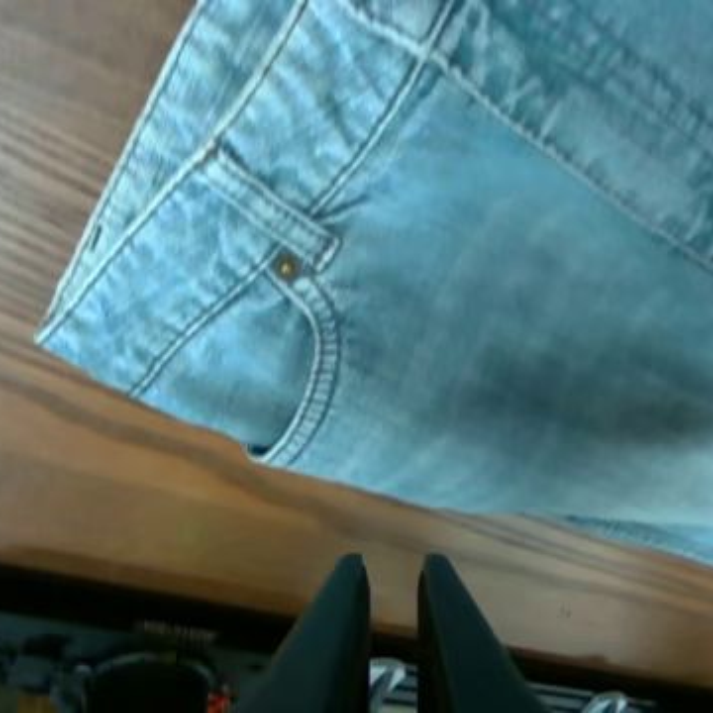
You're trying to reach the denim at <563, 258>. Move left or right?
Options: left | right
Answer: right
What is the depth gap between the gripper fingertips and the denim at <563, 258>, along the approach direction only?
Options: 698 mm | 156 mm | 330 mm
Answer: 156 mm
